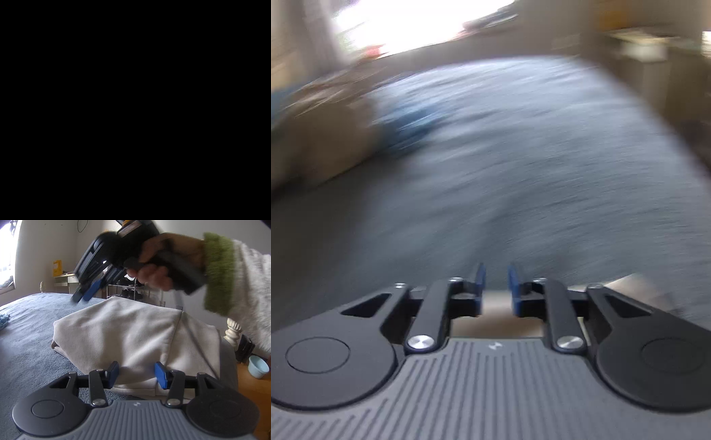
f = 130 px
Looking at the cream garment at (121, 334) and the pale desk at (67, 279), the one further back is the pale desk.
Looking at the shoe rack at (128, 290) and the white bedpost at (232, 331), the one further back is the shoe rack.
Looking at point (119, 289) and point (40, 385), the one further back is point (119, 289).
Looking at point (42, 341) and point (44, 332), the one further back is point (44, 332).
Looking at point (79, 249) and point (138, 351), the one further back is point (79, 249).
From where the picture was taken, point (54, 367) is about 16.6 cm away.
